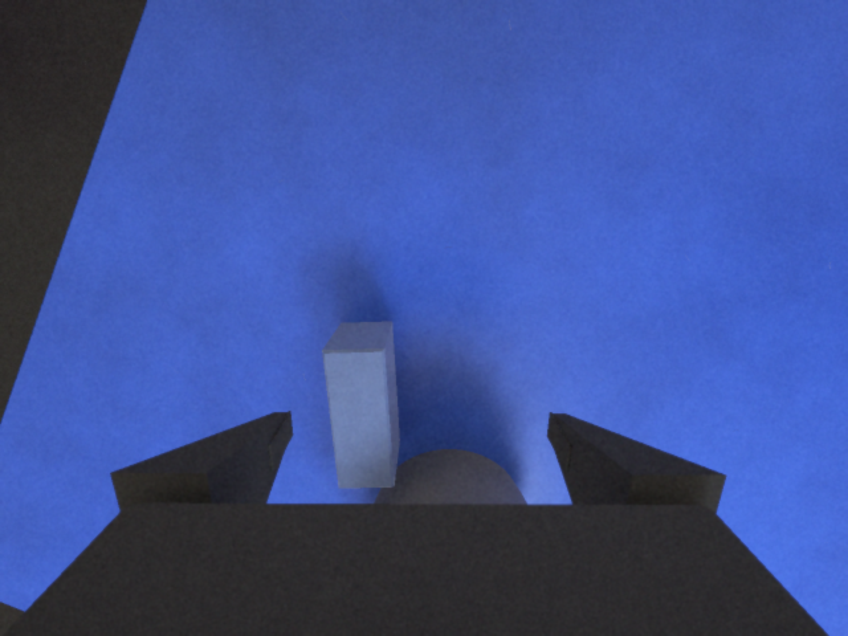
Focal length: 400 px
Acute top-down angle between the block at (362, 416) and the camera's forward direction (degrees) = 4
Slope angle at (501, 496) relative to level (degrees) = 86
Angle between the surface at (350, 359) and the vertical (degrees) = 89
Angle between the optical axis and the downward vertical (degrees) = 17
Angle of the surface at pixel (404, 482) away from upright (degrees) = 7
